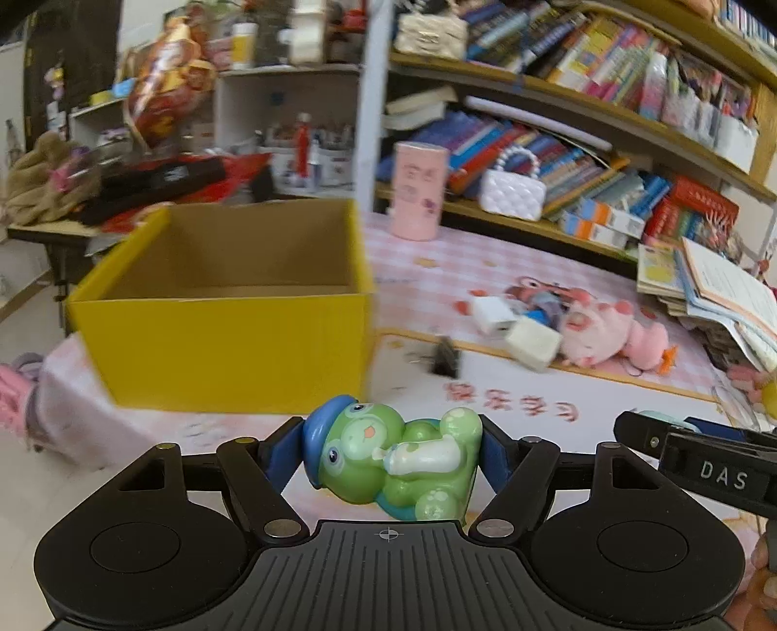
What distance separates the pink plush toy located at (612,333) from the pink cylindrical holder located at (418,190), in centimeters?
36.6 centimeters
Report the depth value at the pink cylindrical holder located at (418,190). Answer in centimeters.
54.9 centimeters
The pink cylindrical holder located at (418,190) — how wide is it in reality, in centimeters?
8.6 centimeters
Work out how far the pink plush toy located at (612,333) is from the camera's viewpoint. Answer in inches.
13.9 inches
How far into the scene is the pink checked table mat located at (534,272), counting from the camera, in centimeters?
56.7 centimeters
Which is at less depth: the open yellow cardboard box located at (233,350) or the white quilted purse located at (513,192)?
the open yellow cardboard box
